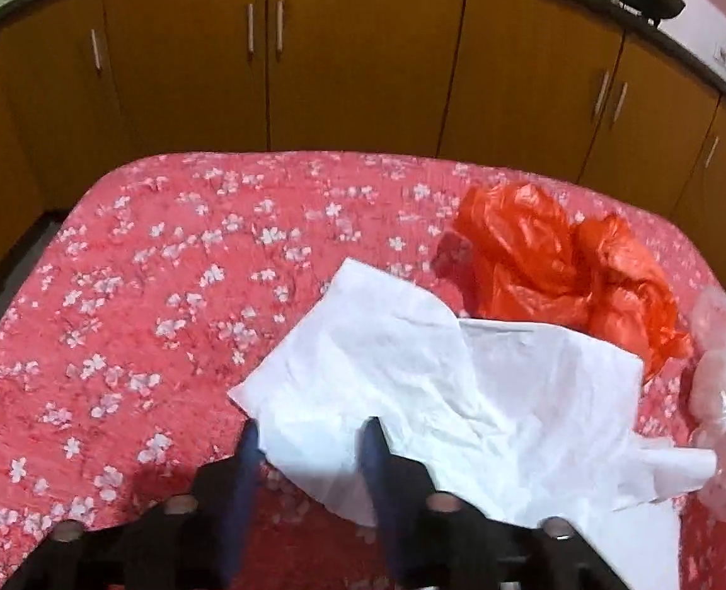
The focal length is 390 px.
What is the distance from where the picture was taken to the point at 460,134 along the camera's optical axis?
2.608ft

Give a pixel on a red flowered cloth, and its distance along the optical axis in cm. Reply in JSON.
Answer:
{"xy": [139, 326], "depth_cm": 14.4}

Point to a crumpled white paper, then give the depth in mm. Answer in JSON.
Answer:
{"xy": [448, 389], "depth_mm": 117}

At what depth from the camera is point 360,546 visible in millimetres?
99

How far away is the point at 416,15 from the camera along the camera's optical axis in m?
0.610

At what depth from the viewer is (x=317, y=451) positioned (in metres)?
0.115

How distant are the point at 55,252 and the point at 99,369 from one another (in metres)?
0.100

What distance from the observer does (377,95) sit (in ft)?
2.419

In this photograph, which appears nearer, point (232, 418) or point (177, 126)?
point (232, 418)

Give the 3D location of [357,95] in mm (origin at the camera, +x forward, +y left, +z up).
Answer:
(738, 0, 418)

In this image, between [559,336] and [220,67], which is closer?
[559,336]

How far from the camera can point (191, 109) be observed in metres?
0.741

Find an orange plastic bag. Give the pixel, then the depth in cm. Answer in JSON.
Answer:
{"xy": [560, 263], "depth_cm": 14.8}

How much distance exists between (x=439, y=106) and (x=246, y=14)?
43.8 centimetres

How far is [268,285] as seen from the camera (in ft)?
0.554

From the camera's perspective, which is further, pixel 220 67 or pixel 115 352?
pixel 220 67

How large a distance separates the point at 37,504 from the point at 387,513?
11.9 centimetres

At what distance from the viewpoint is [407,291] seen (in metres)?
0.135

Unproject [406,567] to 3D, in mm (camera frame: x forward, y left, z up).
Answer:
(59, -10, -50)

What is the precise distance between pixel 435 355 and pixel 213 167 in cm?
19.0
